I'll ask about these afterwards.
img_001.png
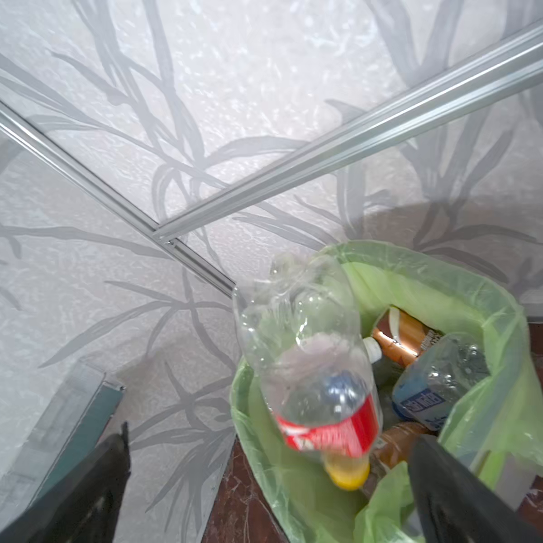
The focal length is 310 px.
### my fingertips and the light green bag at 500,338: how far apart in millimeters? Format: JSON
{"estimate_mm": 207}

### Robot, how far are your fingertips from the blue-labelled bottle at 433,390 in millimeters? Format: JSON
{"estimate_mm": 282}

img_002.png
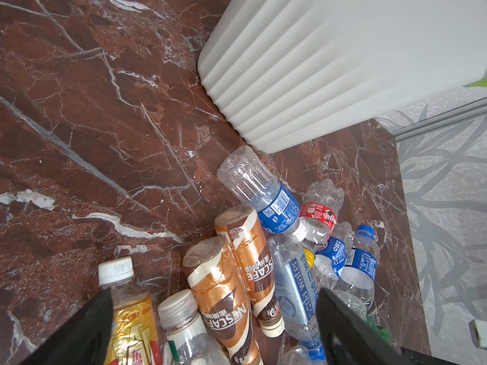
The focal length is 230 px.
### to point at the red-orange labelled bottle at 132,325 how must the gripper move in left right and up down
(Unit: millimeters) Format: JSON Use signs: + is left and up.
{"left_mm": 68, "up_mm": -107}

